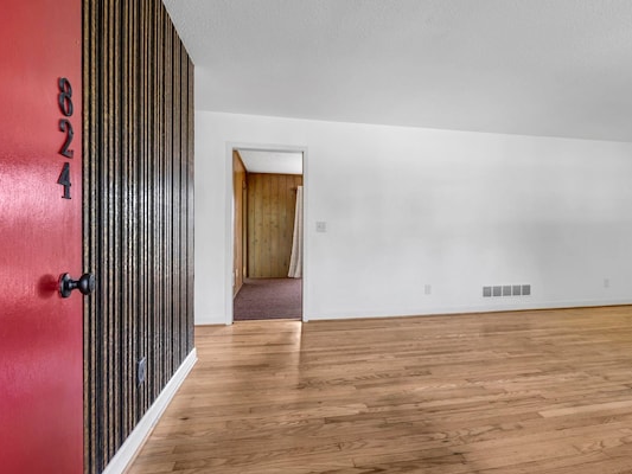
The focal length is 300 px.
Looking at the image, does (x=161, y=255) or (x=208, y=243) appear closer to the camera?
(x=161, y=255)

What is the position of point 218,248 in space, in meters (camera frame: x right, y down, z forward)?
(-1.08, 0.12, 3.46)

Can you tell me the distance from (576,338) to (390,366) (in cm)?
206

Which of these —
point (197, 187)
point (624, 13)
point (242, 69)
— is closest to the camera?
point (624, 13)

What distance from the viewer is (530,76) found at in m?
2.34

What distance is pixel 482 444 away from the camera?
1437mm

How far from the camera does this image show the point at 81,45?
107cm

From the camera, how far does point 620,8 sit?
1.58 m

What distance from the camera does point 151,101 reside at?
1647mm

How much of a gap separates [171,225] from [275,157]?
3636 mm

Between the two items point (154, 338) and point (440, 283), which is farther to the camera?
point (440, 283)

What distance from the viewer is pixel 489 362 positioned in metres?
2.32

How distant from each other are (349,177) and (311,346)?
1.97m

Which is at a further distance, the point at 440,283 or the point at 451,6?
the point at 440,283

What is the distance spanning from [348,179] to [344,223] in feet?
1.74

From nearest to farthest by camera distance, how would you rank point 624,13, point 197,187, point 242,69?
point 624,13 → point 242,69 → point 197,187

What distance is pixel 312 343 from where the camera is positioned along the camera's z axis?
283cm

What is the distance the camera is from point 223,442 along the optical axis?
1.52 m

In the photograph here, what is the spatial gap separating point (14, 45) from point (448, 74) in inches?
102

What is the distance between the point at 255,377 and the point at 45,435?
1.38 metres

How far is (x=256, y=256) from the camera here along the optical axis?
22.3 feet

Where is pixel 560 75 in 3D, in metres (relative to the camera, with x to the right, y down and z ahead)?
(2.02, -1.33, 2.30)

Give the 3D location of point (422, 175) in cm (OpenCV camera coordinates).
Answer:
(136, -77, 368)
